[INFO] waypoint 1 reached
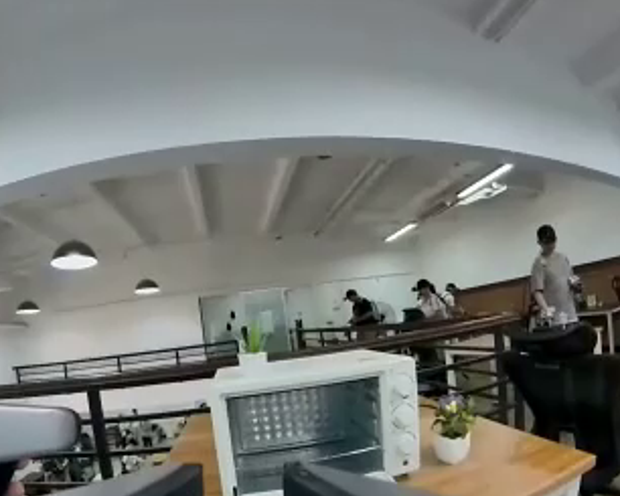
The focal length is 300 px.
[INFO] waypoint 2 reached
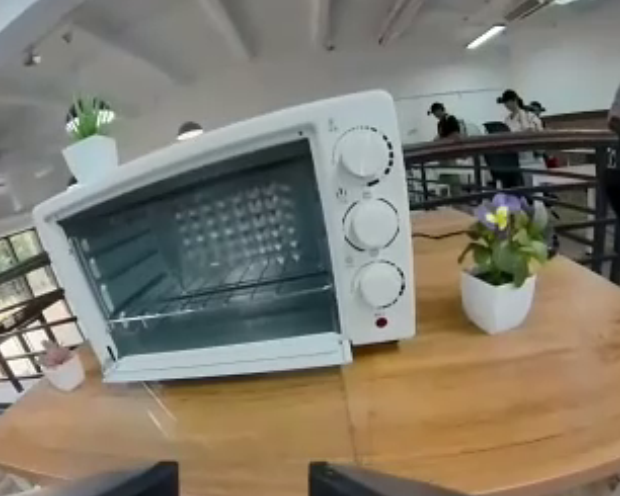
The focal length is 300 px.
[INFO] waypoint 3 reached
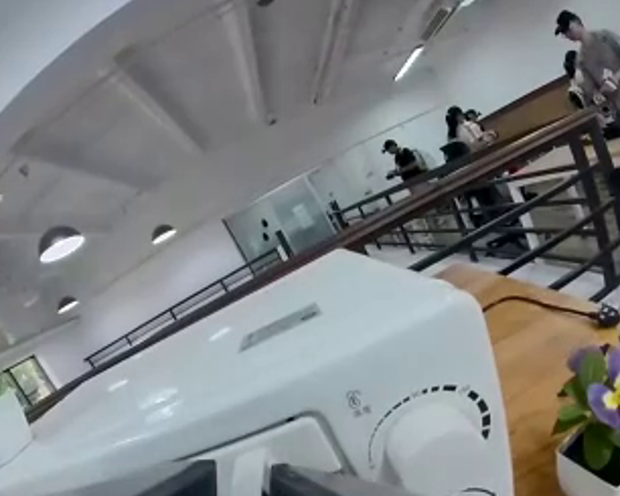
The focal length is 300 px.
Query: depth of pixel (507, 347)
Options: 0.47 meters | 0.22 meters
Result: 0.47 meters
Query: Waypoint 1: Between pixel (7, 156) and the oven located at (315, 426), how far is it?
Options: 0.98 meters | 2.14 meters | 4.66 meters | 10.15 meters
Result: 2.14 meters
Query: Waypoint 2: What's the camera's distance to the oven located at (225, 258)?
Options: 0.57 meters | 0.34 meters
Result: 0.57 meters
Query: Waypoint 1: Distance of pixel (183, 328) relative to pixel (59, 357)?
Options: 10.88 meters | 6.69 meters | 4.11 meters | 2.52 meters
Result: 2.52 meters
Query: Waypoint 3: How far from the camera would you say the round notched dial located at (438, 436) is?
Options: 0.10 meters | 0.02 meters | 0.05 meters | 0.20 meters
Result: 0.10 meters
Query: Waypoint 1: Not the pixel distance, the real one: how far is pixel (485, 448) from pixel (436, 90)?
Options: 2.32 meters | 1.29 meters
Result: 2.32 meters
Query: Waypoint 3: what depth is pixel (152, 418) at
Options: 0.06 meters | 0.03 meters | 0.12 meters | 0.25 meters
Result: 0.12 meters
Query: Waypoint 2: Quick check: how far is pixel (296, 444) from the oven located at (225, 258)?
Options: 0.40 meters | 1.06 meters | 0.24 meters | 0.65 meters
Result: 0.40 meters
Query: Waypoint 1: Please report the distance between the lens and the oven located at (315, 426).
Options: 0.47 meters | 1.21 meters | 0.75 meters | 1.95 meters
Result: 0.75 meters
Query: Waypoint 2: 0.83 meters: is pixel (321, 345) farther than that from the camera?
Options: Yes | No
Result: No
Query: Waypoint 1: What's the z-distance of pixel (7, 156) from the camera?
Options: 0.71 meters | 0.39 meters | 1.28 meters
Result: 1.28 meters
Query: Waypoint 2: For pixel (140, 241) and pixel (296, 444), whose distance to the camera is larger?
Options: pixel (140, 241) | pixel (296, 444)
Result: pixel (140, 241)
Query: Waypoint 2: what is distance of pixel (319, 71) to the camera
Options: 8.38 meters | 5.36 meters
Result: 5.36 meters
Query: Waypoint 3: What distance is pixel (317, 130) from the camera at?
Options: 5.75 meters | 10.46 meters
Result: 5.75 meters
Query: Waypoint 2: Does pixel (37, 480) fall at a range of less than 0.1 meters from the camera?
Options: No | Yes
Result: No
